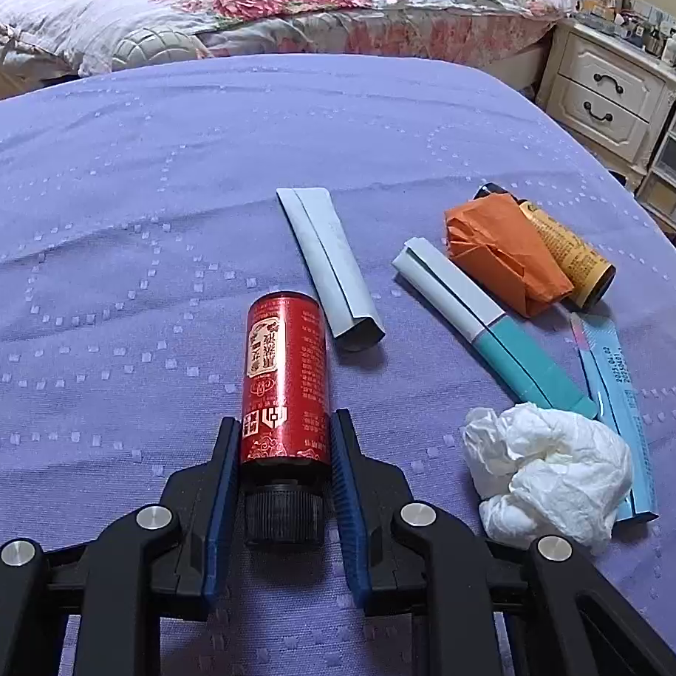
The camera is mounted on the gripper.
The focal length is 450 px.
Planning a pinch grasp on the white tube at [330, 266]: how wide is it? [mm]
Approximately 18 mm.

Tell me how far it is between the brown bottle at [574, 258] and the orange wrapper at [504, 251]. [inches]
Approximately 1.3 in.

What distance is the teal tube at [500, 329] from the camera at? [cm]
Approximately 14.4 cm.

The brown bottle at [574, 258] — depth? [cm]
Approximately 15.5 cm.

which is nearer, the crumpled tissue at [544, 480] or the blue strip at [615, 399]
The crumpled tissue.

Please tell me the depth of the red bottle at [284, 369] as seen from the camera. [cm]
Approximately 11.5 cm.

